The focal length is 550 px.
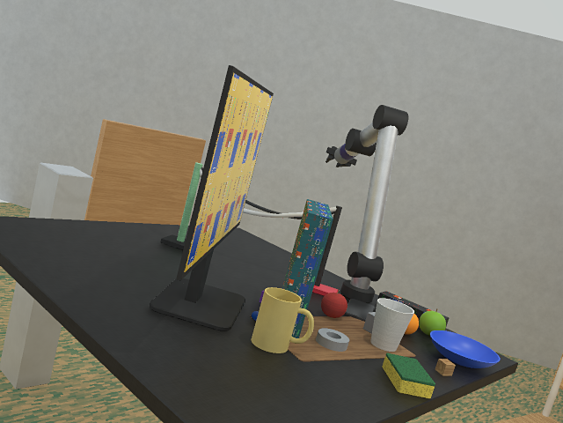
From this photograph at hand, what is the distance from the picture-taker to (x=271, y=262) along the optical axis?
1689 mm

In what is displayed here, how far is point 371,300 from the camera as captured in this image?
1.53m

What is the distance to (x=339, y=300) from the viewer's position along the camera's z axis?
130.4 centimetres

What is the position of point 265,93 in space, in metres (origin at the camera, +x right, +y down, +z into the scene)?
(-0.036, -0.262, 1.238)

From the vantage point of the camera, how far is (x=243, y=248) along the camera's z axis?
1757 mm

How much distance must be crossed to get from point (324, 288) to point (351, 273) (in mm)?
89

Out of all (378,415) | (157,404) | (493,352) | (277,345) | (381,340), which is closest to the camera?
(157,404)

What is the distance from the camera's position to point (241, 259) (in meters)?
1.63

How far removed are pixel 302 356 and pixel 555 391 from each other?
176.4 centimetres

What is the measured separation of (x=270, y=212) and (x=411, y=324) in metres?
0.47

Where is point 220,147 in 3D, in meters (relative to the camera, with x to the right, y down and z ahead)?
(-0.100, -0.104, 0.903)

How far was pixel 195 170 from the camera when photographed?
155.1 cm

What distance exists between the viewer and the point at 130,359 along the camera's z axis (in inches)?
34.37

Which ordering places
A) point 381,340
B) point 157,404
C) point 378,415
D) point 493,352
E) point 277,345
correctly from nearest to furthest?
point 157,404
point 378,415
point 277,345
point 381,340
point 493,352

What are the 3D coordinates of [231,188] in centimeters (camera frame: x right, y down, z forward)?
(-10.2, -4.8, 113.9)

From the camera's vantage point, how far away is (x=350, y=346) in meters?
1.17

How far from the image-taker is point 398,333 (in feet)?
3.92

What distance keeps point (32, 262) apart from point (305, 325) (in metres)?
0.60

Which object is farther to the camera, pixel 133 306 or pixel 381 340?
pixel 381 340

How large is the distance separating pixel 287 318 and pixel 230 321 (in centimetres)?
14.1

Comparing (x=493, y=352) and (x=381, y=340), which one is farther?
(x=493, y=352)

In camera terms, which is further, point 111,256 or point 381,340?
point 111,256

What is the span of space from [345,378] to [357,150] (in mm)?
847
